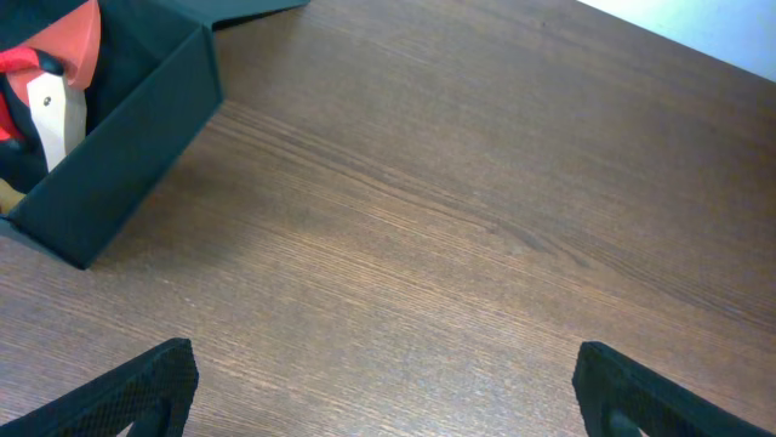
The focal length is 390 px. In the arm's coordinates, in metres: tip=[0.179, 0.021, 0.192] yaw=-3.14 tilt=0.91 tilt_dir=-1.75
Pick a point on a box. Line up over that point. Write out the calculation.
Box: at (152, 102)
Going straight down, the gripper lands at: (318, 395)
Offset right in the image: about -0.134 m
Offset up in the image: about 0.177 m
Image right, in the arm's axes = (cos(yaw), sin(yaw)) = (cos(-3.14), sin(-3.14)) = (-1.000, -0.002)
Image up, in the arm's axes = (-sin(yaw), cos(yaw)) = (0.002, -1.000)
Move = offset right * image right + offset up * image up = -0.134 * (-1.000, -0.002) + 0.177 * (0.002, -1.000) = (0.134, -0.177) m
Target = tip + move = (0.179, 0.021) + (0.134, -0.177) = (0.313, -0.156) m
Distance to move = sqrt(0.134^2 + (-0.177)^2) = 0.222 m
Lined up before the move (within 0.02 m)? 0.222 >= 0.02, so no
